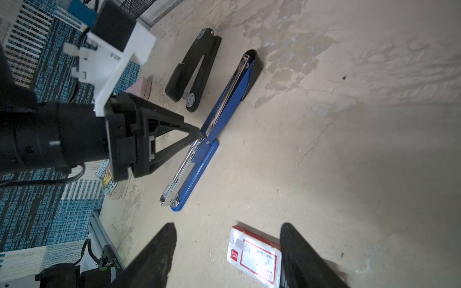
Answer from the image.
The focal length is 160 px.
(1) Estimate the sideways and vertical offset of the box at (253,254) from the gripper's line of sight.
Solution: right: 31 mm; down: 104 mm
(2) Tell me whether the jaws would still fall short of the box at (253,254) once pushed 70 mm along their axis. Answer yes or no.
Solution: no
